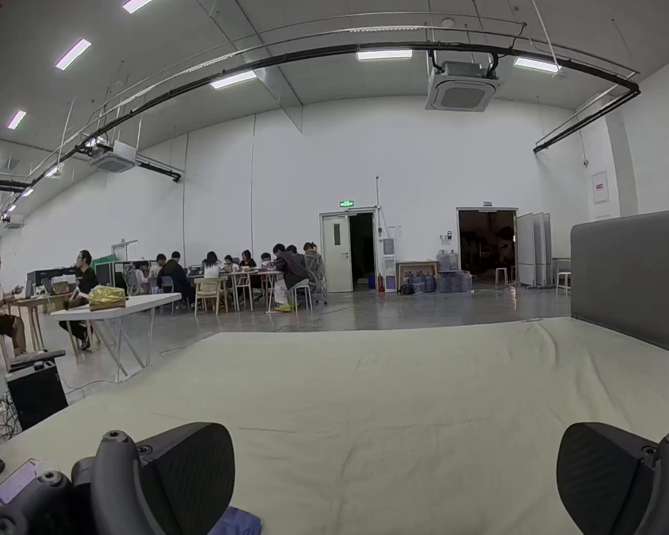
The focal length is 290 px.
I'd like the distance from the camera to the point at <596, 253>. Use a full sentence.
Measured from the camera, the point at <596, 253> is 0.94 metres away.

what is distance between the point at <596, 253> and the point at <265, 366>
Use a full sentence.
Measured in 3D, the distance from the point at <596, 253> to the point at <265, 366> is 1.50 metres.

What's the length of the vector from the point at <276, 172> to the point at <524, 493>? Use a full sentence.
The point at <276, 172> and the point at <524, 493> are 8.13 metres apart.

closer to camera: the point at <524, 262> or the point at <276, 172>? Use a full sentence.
Of the point at <276, 172> and the point at <524, 262>, the one nearer the lens is the point at <524, 262>.

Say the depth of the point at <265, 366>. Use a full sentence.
Seen from the camera, the point at <265, 366> lies at a depth of 0.98 metres.

